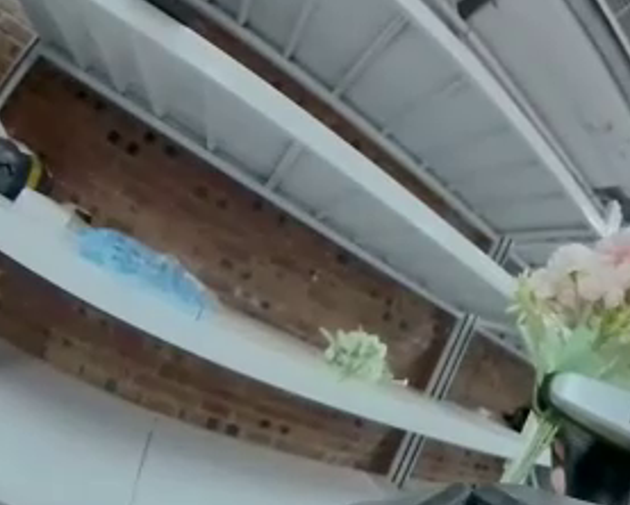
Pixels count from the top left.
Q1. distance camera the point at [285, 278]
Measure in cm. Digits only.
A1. 136.2

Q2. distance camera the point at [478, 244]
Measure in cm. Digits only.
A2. 154.1

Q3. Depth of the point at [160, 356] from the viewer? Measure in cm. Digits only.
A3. 123.4

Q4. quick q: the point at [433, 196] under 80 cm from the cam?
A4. No.

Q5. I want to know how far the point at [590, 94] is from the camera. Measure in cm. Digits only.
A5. 123.4

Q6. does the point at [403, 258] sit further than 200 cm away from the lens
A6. No.

